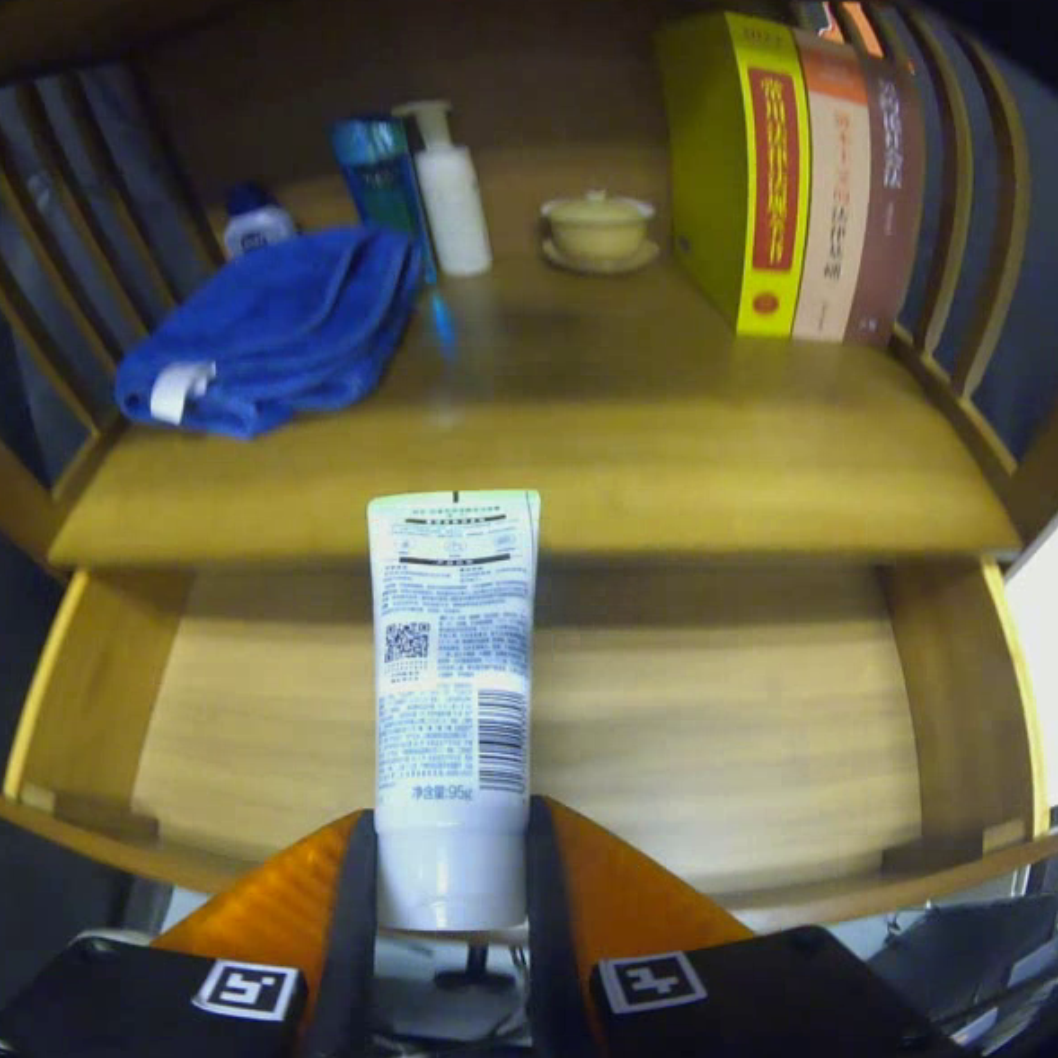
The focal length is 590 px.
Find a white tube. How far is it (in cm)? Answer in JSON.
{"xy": [451, 687], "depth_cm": 13.9}
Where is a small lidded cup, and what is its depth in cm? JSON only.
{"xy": [599, 227], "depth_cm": 35.9}
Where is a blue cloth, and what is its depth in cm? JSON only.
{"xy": [277, 338], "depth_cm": 30.9}
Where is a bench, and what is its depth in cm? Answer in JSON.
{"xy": [546, 455], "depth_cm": 28.5}
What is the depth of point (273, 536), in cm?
27.9
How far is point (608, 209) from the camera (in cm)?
35.1
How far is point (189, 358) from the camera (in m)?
0.313
